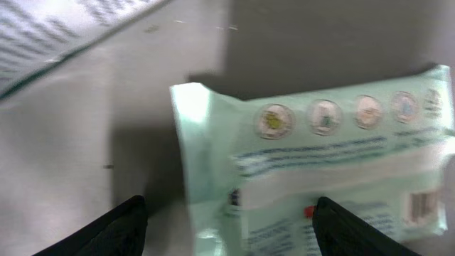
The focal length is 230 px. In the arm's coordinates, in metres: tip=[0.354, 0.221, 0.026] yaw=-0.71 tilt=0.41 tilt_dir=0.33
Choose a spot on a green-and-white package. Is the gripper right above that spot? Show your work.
Green-and-white package: pixel (351, 144)
Going straight down, the gripper lands at: (226, 209)
Error right in the picture ≈ 0.054 m
Error up in the picture ≈ 0.026 m
Picture right, in the arm's axes = (cos(yaw), sin(yaw)) = (cos(-0.71), sin(-0.71)) = (0.758, -0.652)
Picture up, in the arm's axes = (-sin(yaw), cos(yaw)) = (0.652, 0.758)
Move = error right × picture right + error up × picture up = 0.054 × (0.758, -0.652) + 0.026 × (0.652, 0.758) = (0.058, -0.016) m
New position = tip + move = (0.354, 0.221) + (0.058, -0.016) = (0.412, 0.205) m
Distance to move = √(0.058² + (-0.016)²) = 0.060 m
Lined up (within 0.02 m)? 0.060 ≥ 0.02, so no
